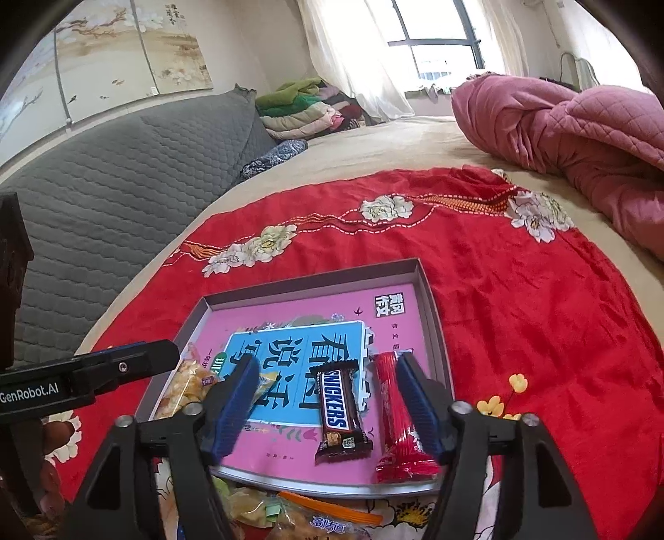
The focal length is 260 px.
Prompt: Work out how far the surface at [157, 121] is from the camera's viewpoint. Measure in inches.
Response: 28.2 inches

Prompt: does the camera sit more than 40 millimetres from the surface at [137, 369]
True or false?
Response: true

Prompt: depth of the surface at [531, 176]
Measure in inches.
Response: 16.4 inches

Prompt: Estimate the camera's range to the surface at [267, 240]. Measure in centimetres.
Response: 47.2 centimetres

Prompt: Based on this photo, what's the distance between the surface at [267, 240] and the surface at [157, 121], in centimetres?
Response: 91.2 centimetres

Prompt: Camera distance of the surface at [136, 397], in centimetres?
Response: 25.6 centimetres

